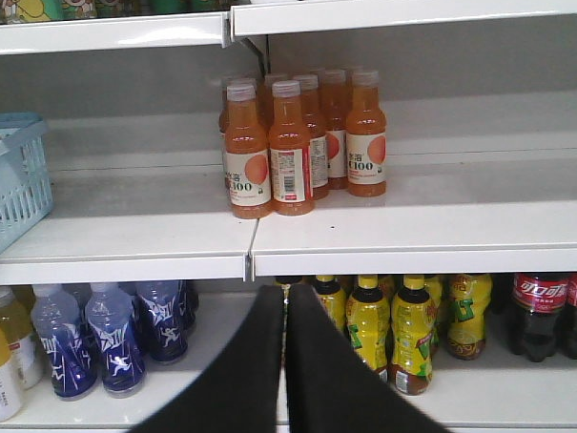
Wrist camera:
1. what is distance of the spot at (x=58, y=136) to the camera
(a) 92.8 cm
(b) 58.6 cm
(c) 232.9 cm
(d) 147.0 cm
a
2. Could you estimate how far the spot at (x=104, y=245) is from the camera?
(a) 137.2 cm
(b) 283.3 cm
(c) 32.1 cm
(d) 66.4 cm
d
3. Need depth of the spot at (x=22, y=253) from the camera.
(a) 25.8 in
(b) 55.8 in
a
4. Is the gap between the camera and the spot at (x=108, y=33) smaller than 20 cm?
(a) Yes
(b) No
b
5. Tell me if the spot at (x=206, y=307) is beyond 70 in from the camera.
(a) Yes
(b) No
b
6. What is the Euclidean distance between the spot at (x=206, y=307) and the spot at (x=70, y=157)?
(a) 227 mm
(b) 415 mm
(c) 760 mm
b
